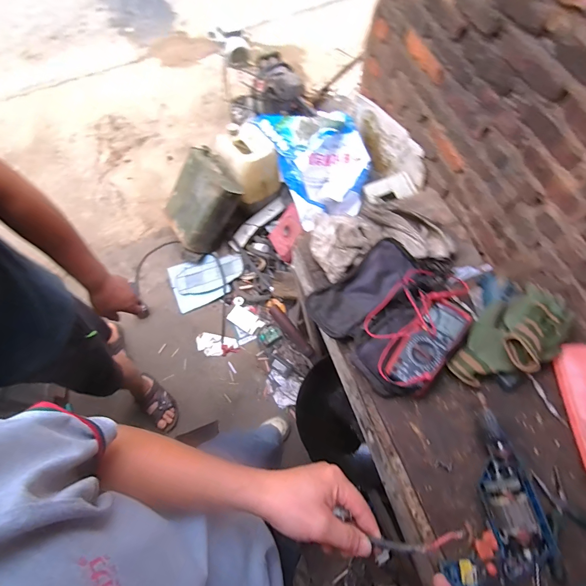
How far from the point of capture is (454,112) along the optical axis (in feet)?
3.357

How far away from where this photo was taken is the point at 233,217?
5.342 feet

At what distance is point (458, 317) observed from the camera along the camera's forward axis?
2.027 feet

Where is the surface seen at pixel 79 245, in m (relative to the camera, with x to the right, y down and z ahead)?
(-0.415, -0.092, 0.644)

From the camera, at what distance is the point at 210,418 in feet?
4.544

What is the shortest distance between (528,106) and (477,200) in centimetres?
28.9

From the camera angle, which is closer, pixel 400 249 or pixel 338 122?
pixel 400 249

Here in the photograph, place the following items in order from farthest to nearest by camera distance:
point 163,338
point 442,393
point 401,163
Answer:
point 163,338, point 401,163, point 442,393

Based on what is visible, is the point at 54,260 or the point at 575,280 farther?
the point at 575,280

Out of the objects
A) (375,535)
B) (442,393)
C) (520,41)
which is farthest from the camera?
(520,41)

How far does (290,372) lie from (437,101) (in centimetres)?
112.1

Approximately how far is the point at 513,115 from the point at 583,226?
0.329 meters

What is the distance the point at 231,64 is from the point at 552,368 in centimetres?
225.2

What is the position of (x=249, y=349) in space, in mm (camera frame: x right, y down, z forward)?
(-194, 252, 1489)

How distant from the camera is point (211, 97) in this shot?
2.415 metres

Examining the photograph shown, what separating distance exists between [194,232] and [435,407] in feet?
4.207

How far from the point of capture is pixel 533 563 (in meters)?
0.494

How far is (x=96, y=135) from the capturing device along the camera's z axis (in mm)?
2282

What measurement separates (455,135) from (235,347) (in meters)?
1.166

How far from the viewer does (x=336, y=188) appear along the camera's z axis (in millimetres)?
1462

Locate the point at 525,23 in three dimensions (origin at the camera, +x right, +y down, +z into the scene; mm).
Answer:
(516, -598, 737)

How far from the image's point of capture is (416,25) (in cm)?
102.3

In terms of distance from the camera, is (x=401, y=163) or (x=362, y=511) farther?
(x=401, y=163)
